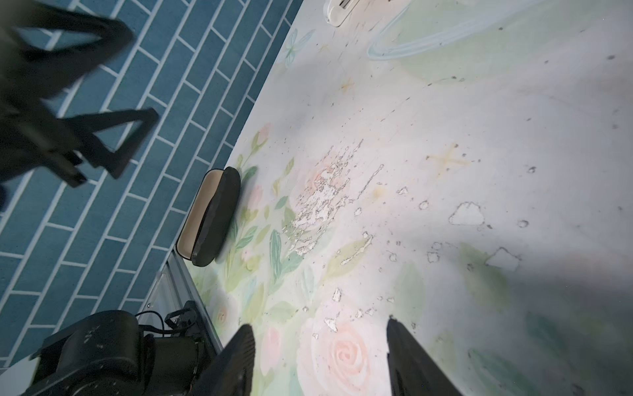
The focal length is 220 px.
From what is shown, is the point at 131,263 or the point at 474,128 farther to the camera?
the point at 131,263

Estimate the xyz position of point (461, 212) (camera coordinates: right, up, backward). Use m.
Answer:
(0.109, -0.007, -0.168)

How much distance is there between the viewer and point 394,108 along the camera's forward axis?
24.1 cm

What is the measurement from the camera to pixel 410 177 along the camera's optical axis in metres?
0.203

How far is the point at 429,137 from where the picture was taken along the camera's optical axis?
0.204 m

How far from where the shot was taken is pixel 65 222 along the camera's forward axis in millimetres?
420

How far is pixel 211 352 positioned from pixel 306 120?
33.2 centimetres

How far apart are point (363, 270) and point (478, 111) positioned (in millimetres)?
158

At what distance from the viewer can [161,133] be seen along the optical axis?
47.6 cm

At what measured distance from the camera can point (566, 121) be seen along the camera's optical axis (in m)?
0.146

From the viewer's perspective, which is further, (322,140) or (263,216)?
(263,216)

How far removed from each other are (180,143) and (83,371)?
416mm

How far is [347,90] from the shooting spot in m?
0.304

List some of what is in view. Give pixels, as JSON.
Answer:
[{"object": "black glasses case", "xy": [208, 219]}]

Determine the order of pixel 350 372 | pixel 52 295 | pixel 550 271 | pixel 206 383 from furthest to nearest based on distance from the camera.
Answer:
pixel 52 295 > pixel 350 372 > pixel 550 271 > pixel 206 383

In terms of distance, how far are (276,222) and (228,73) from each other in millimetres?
406

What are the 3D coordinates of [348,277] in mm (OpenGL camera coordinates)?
(30, -65, -210)

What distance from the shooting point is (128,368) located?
22.2cm
